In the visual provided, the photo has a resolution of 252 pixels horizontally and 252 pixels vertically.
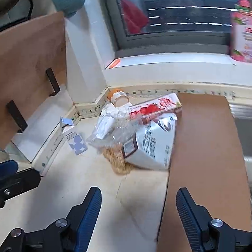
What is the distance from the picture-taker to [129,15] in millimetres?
625

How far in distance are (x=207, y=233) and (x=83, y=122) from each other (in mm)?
563

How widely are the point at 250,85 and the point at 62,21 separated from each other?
0.71 m

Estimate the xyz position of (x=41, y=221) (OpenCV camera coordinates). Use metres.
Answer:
(-0.195, 0.204, 0.285)

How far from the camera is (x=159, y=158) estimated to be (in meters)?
0.32

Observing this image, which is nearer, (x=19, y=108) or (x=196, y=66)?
(x=19, y=108)

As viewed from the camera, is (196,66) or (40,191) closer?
(40,191)

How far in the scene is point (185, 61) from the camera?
1.767 ft

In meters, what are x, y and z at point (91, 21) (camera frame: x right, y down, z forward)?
(-0.131, -0.388, 0.507)

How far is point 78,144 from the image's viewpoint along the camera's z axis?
42.6 centimetres

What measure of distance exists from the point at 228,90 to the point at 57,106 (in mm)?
621

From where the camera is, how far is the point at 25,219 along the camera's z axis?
29.4 cm

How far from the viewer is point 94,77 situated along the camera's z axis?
1.940 feet

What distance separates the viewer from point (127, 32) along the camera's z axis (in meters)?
0.68

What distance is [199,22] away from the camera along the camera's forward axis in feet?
1.90

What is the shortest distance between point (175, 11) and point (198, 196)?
730 millimetres

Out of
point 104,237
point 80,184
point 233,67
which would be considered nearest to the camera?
point 104,237
